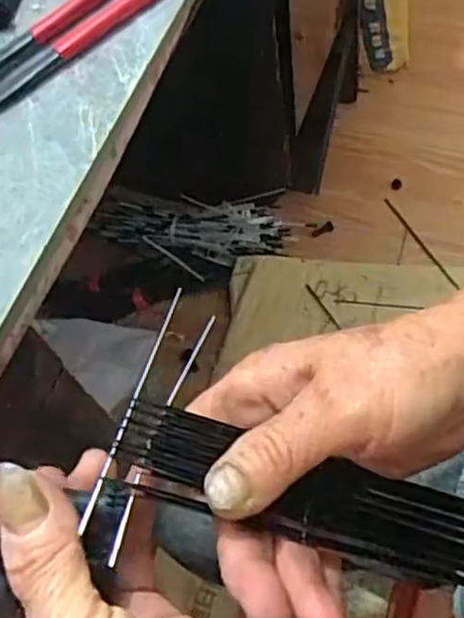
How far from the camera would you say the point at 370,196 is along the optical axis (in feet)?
4.264

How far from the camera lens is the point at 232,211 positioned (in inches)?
47.59

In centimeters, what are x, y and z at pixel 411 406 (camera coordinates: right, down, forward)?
(6.0, 3.3, 23.3)

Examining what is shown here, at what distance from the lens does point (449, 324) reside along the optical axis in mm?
256

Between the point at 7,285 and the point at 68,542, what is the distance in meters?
0.167

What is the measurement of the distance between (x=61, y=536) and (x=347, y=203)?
1143 millimetres

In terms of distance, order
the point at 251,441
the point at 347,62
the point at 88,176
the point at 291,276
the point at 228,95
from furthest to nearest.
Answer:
the point at 347,62 > the point at 291,276 > the point at 228,95 > the point at 88,176 > the point at 251,441

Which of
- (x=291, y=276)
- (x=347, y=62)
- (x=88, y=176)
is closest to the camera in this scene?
(x=88, y=176)

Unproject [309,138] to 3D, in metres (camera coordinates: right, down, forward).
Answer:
(0.126, -0.278, 1.097)

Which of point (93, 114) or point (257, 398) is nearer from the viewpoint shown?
point (257, 398)

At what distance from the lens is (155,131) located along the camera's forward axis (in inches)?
41.13

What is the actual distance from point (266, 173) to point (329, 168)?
24.0 centimetres

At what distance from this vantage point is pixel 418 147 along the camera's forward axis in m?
1.327

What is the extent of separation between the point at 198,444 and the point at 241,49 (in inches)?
30.49

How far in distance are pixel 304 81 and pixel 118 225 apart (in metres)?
0.644

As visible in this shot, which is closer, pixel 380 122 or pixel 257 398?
pixel 257 398

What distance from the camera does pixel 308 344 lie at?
10.06 inches

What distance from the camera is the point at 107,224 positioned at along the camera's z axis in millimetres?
1272

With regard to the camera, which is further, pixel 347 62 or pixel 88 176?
pixel 347 62

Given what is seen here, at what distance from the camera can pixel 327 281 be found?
1201 mm

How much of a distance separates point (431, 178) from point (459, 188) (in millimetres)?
57

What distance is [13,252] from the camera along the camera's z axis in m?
0.356

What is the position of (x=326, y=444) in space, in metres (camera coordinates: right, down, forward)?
(0.032, 0.046, 0.236)
